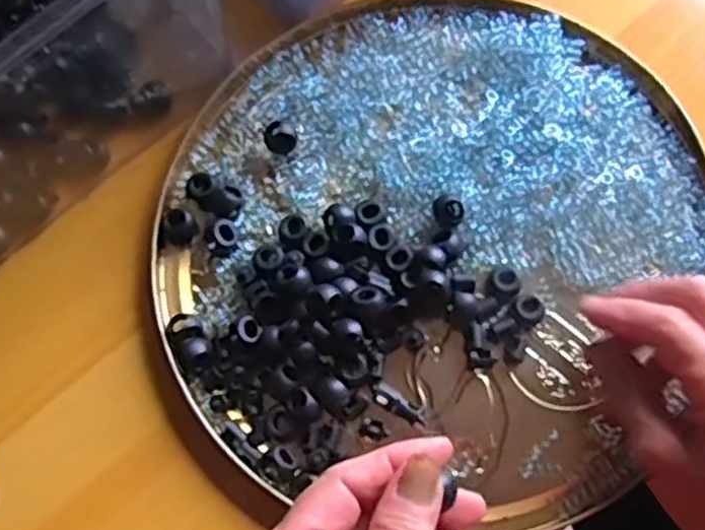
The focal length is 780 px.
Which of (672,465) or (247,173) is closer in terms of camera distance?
(672,465)

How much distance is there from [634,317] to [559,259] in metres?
0.08

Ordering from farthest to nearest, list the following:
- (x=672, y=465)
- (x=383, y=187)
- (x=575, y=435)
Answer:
(x=383, y=187), (x=575, y=435), (x=672, y=465)

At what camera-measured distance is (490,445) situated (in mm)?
384

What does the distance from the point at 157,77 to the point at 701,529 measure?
355 mm

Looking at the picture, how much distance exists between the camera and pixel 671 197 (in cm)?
41.1

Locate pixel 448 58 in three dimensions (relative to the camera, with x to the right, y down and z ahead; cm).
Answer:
(5.4, -11.5, 44.0)

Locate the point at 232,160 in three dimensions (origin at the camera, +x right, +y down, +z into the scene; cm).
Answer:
(-6.5, -5.7, 43.4)

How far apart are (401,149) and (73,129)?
0.588 ft

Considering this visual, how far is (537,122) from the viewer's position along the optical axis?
0.42 metres

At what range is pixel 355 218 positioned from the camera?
1.333 ft

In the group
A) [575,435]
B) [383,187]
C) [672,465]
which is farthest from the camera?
[383,187]

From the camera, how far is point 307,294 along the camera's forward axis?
1.275ft

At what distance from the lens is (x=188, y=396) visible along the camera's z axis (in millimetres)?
386

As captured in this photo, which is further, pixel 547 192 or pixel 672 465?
pixel 547 192

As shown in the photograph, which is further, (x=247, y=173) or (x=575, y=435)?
(x=247, y=173)

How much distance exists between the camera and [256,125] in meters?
0.44

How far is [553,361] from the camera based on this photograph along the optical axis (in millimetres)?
395

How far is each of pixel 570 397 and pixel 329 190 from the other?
0.546 ft

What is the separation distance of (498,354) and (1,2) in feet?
1.13

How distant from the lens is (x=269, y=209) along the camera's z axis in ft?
1.39

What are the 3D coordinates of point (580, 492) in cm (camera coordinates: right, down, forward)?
(11.2, 11.1, 37.1)

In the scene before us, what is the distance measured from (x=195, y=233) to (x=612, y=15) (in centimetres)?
27.5
